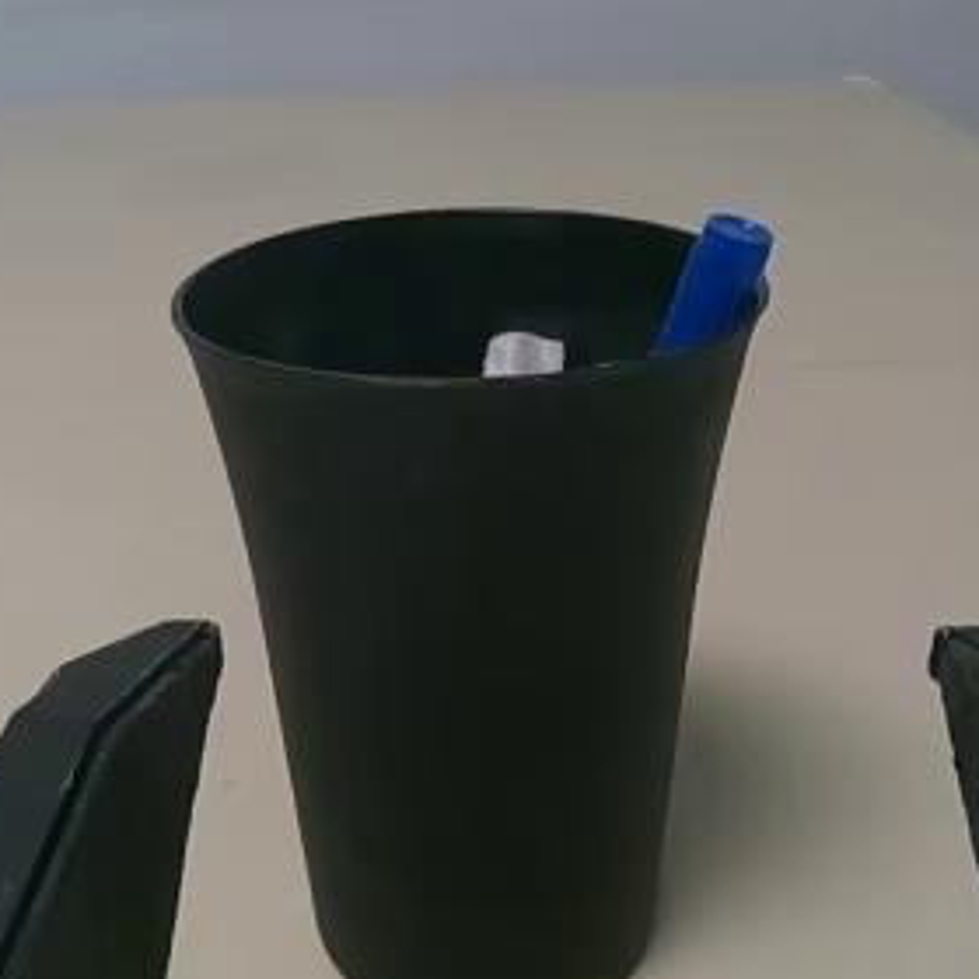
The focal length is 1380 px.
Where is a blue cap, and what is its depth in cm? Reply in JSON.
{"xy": [715, 274], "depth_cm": 18.6}
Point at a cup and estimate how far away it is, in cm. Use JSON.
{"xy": [473, 610], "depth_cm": 18.2}
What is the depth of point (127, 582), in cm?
36.2
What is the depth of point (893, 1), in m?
1.377
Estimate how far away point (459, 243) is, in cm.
23.2
